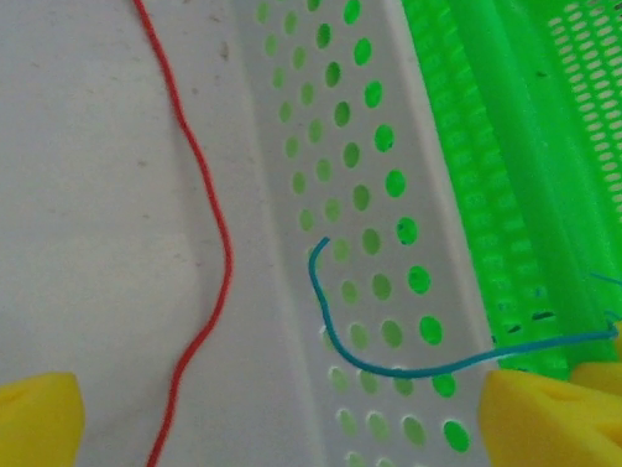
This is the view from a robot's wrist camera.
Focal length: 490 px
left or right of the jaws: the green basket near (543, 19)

right

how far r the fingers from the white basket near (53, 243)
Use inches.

3.8 in

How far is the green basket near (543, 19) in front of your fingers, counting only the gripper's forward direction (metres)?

0.294 m

